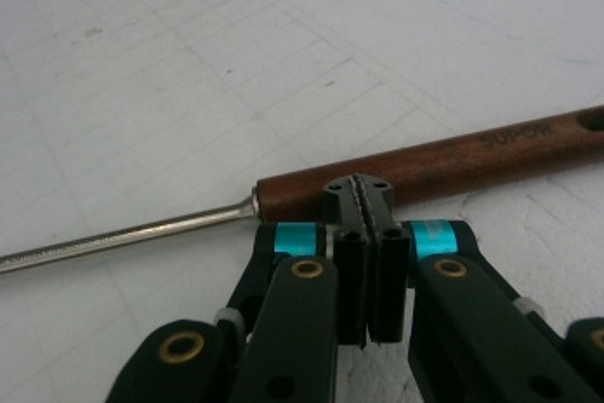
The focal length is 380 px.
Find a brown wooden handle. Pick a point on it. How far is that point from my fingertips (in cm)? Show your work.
Where the fingertips would meet: pixel (345, 216), depth ≈ 11.2 cm
Brown wooden handle: pixel (439, 169), depth ≈ 10.0 cm
Ahead = object depth - fingertip depth = 10.0 - 11.2 = -1.2 cm
Right of the fingertips ≈ 2.4 cm
Down from the fingertips ≈ -1.3 cm
Straight-line distance = √(ahead² + right² + down²) = √((-1.2)² + 2.4² + (-1.3)²) = 3.0 cm
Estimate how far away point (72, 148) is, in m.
0.144
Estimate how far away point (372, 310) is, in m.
0.077
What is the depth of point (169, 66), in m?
0.164
